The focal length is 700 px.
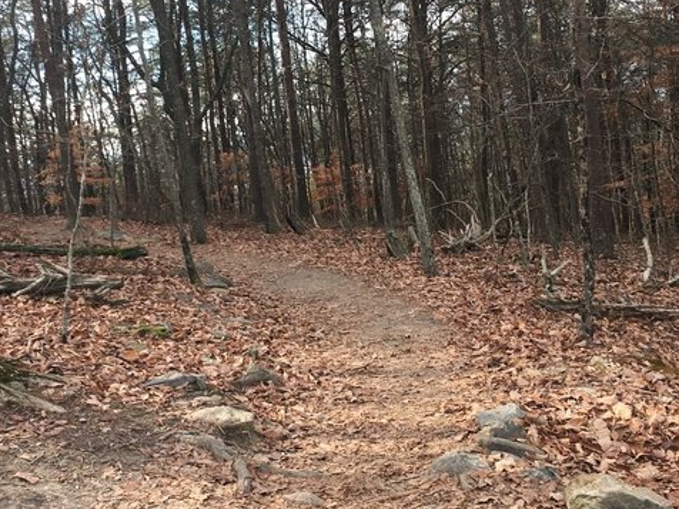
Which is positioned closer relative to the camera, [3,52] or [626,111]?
[626,111]

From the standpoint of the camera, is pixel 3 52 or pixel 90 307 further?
pixel 3 52

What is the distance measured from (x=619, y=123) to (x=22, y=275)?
59.0ft

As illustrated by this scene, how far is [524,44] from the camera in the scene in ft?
53.0

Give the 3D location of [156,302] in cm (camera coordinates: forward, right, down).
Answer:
(1065, -280, 73)

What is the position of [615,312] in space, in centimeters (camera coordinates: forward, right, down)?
(1086, 418, 87)

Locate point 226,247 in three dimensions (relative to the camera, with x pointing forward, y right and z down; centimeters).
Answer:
(1876, -307, -21)

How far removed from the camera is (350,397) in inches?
286

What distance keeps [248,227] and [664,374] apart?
1745 cm

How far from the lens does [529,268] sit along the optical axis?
14.5 m

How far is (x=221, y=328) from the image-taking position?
977cm

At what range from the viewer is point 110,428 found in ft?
18.5

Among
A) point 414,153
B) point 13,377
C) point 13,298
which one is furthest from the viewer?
point 414,153

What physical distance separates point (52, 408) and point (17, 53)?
95.6ft

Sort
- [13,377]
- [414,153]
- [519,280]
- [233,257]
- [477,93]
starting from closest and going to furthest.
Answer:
[13,377] < [519,280] < [233,257] < [477,93] < [414,153]

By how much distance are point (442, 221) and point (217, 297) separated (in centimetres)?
1342

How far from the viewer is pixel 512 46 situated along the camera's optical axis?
14907 mm

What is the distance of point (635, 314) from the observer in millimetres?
10842

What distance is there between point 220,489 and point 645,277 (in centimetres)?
990

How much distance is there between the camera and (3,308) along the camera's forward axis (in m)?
9.19

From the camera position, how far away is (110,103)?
1634cm

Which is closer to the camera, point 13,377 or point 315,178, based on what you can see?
point 13,377

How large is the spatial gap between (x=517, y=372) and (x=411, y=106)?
18185mm
